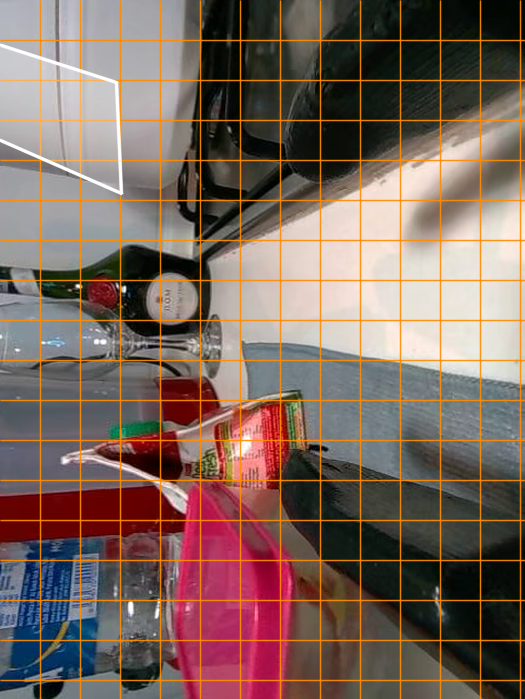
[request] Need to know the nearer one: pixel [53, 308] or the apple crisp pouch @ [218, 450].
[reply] apple crisp pouch @ [218, 450]
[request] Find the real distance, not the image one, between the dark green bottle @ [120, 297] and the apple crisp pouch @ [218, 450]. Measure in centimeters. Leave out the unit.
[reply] 27.1
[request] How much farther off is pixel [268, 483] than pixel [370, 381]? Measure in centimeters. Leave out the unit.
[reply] 5.7
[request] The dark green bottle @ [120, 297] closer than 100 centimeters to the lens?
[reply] yep
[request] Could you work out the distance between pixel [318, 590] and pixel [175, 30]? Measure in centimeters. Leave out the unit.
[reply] 34.9
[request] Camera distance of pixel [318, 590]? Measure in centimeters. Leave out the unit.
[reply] 11.4
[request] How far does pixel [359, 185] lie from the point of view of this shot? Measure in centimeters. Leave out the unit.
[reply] 18.5
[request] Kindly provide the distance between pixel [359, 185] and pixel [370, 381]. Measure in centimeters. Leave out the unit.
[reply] 8.3
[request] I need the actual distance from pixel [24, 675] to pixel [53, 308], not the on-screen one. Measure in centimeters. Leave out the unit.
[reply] 29.2
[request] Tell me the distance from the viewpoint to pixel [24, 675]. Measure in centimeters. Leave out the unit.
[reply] 19.2
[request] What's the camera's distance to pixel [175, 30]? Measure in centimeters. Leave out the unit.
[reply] 30.2
